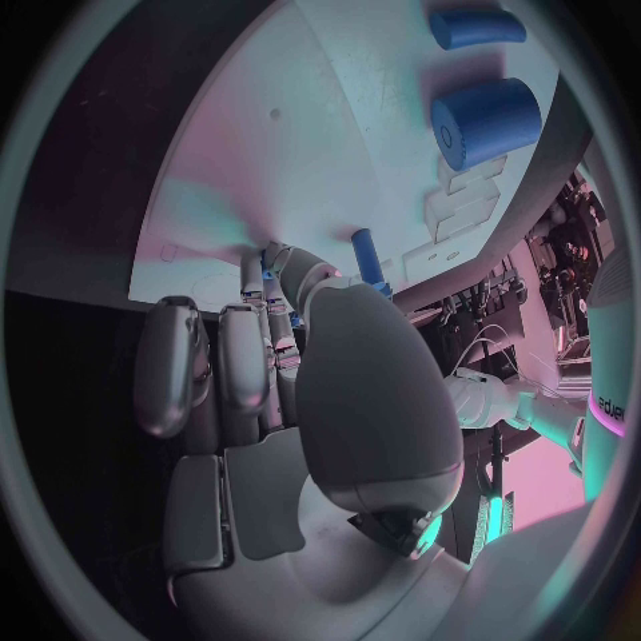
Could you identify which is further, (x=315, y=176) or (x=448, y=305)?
(x=448, y=305)

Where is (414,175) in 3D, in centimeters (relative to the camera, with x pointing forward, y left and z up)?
(10.1, -7.0, 8.2)

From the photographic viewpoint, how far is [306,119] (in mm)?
60

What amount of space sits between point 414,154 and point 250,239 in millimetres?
119

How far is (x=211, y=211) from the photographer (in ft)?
0.280

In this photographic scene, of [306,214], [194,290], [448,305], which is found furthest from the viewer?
[448,305]

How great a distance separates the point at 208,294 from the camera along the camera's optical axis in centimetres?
17.6

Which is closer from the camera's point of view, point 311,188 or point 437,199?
point 311,188

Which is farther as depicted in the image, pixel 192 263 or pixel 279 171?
pixel 192 263

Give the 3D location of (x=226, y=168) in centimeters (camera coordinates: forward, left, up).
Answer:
(6.8, 4.3, 5.8)

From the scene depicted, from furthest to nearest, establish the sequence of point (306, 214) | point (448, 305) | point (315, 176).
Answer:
1. point (448, 305)
2. point (306, 214)
3. point (315, 176)

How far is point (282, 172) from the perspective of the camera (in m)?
0.080

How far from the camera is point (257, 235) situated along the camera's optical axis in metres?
0.114

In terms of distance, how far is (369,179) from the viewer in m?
0.095

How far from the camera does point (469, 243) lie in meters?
0.204

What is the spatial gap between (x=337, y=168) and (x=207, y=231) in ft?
0.274

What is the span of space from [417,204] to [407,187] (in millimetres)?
25

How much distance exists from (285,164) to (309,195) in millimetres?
25

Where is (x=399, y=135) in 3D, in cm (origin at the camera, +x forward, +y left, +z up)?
(7.4, -4.7, 8.3)

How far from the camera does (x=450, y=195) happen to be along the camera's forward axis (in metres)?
0.104

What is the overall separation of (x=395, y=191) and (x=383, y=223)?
0.032 m

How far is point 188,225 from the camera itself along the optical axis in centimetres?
8.7
